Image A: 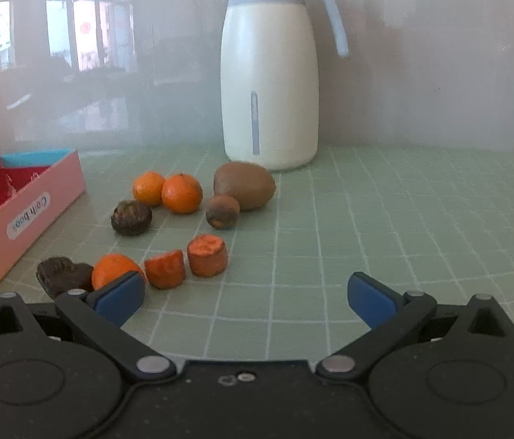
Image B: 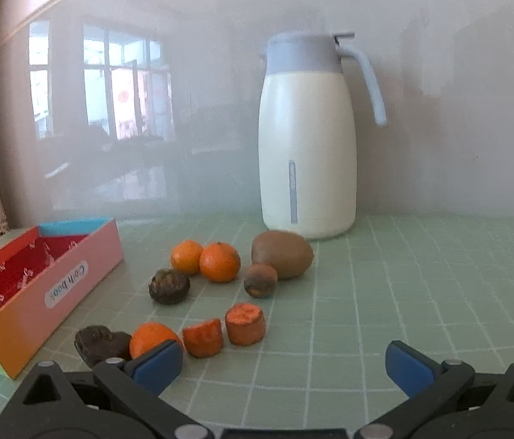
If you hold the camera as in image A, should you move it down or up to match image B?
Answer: up
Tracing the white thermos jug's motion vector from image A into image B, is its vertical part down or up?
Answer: down
